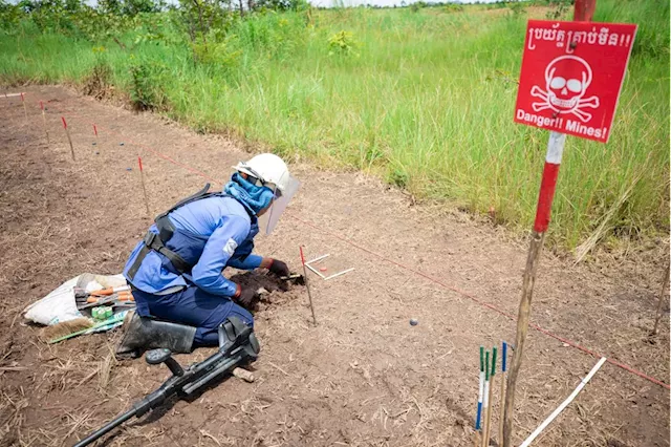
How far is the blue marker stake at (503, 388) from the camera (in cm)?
174.6
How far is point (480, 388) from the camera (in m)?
1.592
